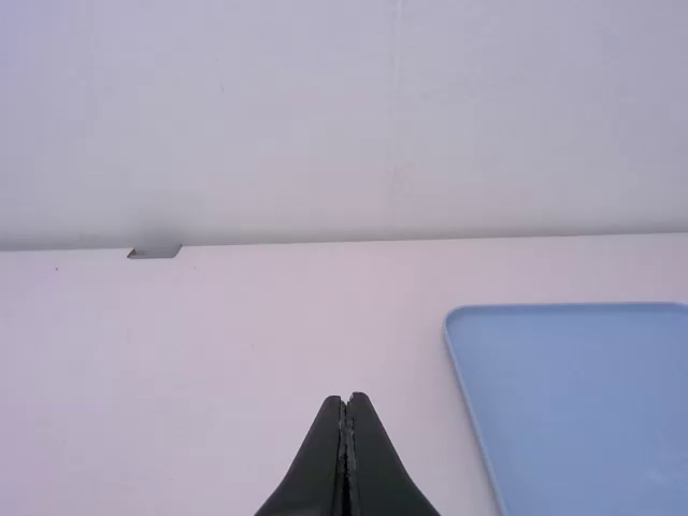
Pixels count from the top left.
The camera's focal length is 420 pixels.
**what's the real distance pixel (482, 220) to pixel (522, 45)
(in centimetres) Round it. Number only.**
23

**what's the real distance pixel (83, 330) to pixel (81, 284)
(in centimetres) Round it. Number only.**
10

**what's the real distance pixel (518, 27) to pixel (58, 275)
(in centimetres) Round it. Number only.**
62

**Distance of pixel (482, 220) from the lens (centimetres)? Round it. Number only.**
60

